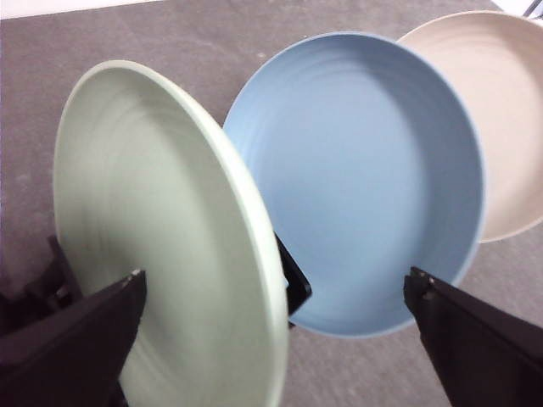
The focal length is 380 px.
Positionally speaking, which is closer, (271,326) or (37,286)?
(271,326)

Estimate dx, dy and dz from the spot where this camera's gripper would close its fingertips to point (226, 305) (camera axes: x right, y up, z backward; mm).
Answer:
(-21, -15, -25)

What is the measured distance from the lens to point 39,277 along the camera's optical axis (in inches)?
11.04

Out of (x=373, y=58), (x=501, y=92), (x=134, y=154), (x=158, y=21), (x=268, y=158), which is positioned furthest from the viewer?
(x=158, y=21)

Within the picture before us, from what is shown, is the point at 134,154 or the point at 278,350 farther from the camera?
the point at 134,154

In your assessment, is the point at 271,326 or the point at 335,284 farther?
the point at 335,284

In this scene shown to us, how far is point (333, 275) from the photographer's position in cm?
27.8

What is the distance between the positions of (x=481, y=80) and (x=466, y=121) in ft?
0.59

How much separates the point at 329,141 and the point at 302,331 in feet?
0.51

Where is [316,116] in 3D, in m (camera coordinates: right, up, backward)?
(0.028, 0.063, -0.277)

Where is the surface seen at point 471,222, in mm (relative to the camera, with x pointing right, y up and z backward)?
(103, -10, -207)

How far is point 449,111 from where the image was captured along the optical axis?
210 millimetres

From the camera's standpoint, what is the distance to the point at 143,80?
0.537 feet

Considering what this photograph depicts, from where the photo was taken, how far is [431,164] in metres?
0.23

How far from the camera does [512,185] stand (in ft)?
1.08

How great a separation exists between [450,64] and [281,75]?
0.18m

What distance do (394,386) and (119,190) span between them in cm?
17.7

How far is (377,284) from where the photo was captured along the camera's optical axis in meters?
0.25

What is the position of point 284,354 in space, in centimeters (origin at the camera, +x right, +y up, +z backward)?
(0.2, -4.9, -12.6)

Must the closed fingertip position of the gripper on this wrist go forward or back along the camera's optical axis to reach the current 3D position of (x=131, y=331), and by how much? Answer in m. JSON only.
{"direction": "back", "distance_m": 0.043}

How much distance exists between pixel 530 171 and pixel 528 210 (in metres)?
0.03

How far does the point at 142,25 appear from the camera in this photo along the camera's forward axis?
1.513 ft

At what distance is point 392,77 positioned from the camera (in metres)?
0.23

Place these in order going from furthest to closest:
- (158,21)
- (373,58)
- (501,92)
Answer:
(158,21) > (501,92) > (373,58)

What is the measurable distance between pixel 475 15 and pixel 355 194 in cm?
20.8

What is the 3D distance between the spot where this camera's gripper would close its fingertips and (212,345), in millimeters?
54

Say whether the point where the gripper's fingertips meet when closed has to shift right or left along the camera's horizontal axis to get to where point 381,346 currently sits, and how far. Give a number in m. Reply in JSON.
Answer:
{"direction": "right", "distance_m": 0.026}
